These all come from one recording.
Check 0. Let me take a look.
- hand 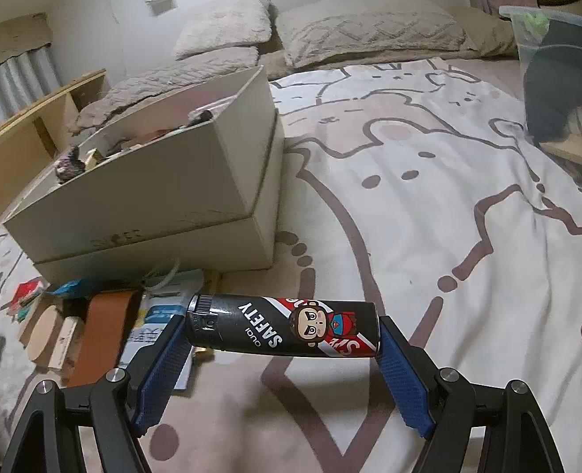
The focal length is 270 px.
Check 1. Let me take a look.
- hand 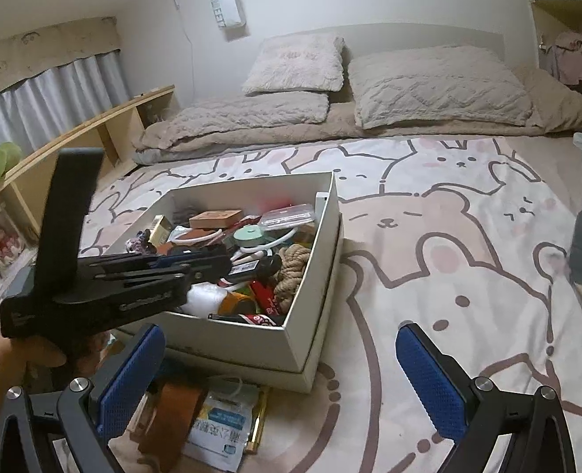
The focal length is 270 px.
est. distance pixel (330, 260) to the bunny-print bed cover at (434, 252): 17 cm.
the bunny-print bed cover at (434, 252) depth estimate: 36 cm.
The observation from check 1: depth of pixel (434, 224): 41 cm.
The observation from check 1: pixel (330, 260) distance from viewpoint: 32 cm.
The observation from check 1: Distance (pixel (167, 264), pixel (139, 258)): 3 cm.
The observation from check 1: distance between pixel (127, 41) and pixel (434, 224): 178 cm.
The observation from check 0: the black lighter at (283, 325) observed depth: 10 cm.
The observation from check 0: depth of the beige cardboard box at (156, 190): 16 cm.
